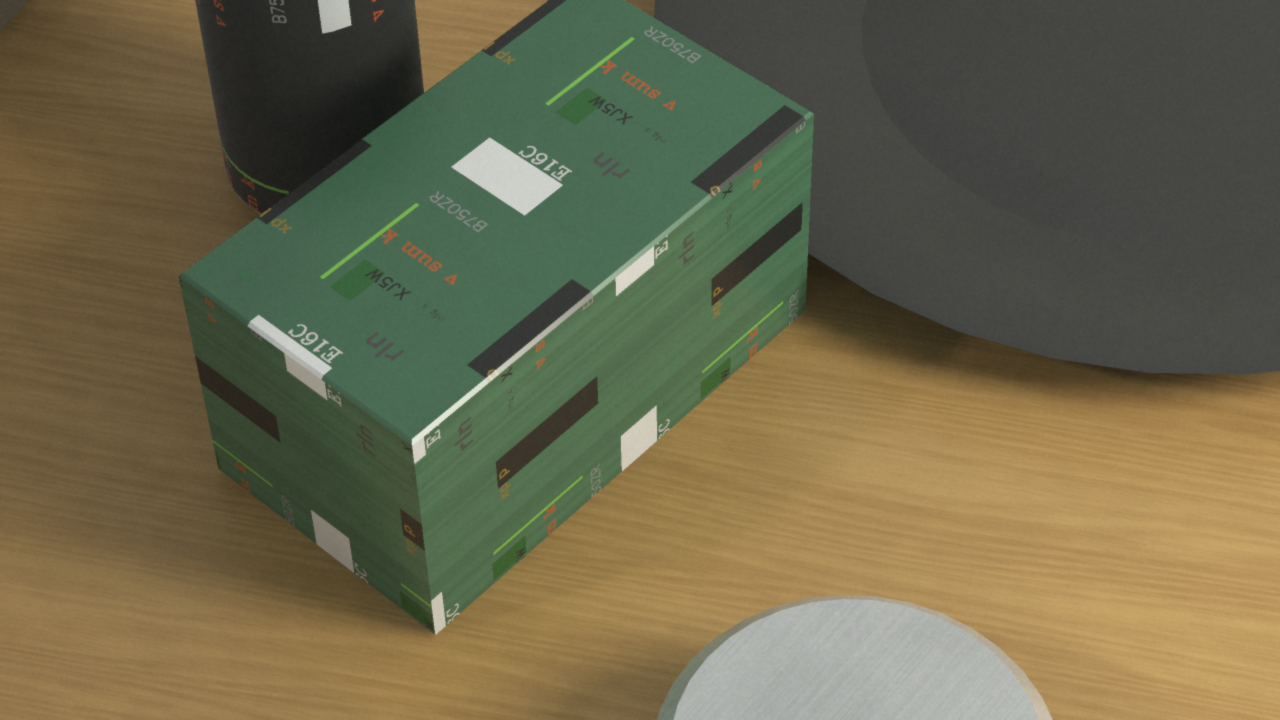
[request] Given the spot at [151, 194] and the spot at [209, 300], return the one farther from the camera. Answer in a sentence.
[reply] It's the spot at [151, 194].
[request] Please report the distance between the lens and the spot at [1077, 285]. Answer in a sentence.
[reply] I'd estimate 690 millimetres.
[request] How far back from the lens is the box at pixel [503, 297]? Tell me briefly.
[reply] Around 612 millimetres.
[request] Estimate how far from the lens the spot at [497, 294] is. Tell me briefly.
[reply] Estimated at 612 millimetres.
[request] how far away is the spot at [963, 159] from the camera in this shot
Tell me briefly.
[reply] Roughly 729 millimetres.
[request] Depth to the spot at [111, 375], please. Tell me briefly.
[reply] Close to 691 millimetres.
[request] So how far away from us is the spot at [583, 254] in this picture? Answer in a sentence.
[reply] I'd estimate 620 millimetres.
